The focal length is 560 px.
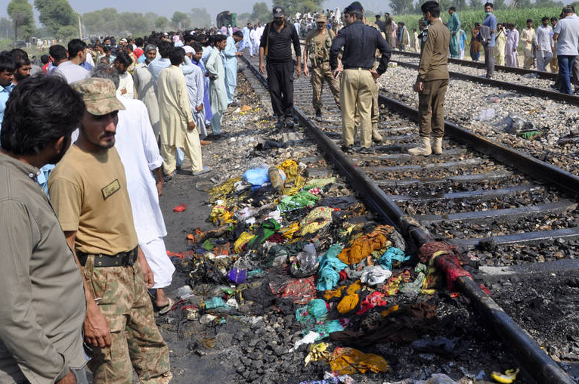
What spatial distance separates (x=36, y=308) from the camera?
7.27 feet

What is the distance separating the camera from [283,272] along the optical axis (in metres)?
5.30

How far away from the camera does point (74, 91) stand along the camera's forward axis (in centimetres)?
237

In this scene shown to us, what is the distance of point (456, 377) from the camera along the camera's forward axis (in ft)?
10.9

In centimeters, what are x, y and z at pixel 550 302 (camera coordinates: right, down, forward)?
(188, 79, 401)

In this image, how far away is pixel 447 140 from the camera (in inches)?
356

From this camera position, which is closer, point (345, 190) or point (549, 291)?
point (549, 291)

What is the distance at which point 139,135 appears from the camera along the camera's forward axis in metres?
3.98

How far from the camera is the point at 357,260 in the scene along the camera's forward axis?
5.05m

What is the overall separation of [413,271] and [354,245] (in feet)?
2.31

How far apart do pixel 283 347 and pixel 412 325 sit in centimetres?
92

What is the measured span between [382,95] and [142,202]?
11.0 metres

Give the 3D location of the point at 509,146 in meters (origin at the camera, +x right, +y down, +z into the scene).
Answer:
(3.35, -0.70, 8.46)

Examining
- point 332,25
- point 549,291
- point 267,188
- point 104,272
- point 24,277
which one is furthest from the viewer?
point 332,25

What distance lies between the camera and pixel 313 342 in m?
3.99

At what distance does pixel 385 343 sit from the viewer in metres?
3.78

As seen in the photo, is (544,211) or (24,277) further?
(544,211)

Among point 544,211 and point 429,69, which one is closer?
point 544,211

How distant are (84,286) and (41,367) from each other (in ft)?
1.65

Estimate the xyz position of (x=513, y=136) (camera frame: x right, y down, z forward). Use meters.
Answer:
(3.77, -0.94, 9.34)

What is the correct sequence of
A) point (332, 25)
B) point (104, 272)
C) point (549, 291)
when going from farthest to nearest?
point (332, 25), point (549, 291), point (104, 272)

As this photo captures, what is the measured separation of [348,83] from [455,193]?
2.73 meters

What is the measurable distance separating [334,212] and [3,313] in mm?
4496
